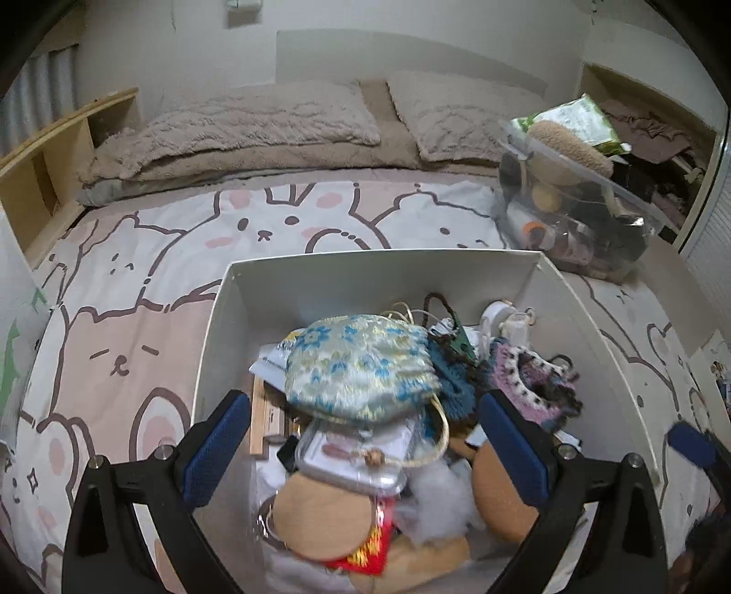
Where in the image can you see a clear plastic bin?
[576,220]

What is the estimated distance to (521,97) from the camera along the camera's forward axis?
68.4 centimetres

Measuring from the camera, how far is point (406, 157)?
620mm

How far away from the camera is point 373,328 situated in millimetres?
204

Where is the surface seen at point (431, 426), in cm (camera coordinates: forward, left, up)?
(18.0, -4.8, -7.9)

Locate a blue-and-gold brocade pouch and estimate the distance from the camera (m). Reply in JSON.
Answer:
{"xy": [361, 366], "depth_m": 0.177}

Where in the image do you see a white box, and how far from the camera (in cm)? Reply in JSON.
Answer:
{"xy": [379, 270], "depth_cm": 24.2}

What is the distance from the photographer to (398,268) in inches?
9.60

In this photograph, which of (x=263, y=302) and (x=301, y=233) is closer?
(x=263, y=302)

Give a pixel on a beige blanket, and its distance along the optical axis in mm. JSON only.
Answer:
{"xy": [256, 133], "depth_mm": 524}

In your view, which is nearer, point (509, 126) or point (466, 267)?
point (466, 267)

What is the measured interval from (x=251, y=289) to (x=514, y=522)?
26.9cm

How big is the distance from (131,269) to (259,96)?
1.879 feet

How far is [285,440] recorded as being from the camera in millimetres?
215

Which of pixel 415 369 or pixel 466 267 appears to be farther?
pixel 466 267

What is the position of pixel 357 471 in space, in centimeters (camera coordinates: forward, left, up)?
(15.2, 0.3, -9.6)

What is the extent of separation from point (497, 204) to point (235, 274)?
0.522 metres

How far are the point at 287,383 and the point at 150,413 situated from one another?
188mm

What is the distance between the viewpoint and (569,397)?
0.493 ft

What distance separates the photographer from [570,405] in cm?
14.6

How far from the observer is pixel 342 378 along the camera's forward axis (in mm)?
173
